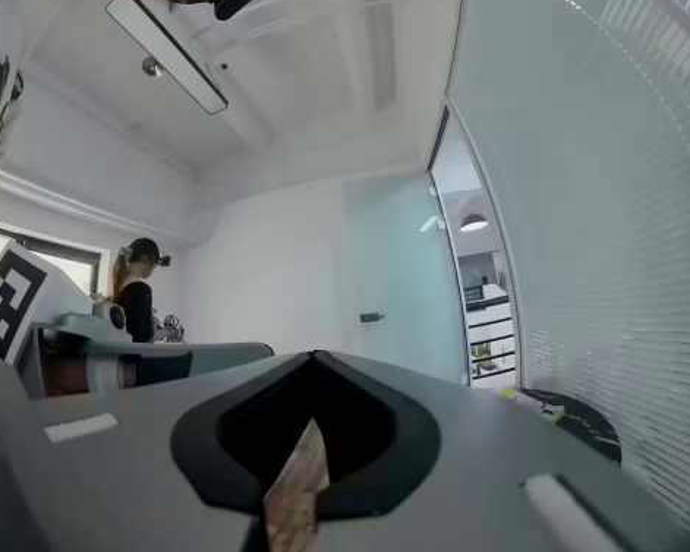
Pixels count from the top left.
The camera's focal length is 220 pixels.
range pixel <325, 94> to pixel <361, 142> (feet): 2.4
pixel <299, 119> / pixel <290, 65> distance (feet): 2.5
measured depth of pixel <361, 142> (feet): 7.2
